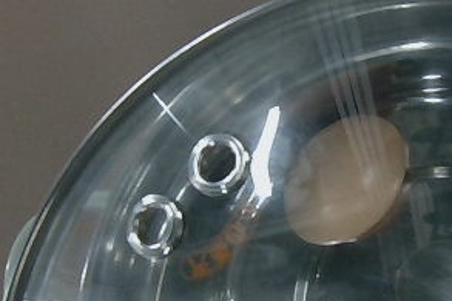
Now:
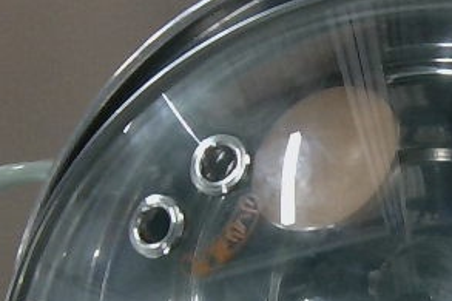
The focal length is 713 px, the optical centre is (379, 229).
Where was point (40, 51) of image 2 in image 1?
[85, 96]
